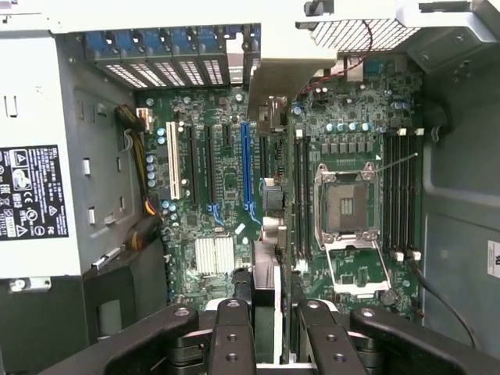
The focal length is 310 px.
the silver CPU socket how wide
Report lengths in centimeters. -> 7.7
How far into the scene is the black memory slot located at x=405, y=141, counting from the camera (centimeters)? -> 35.0
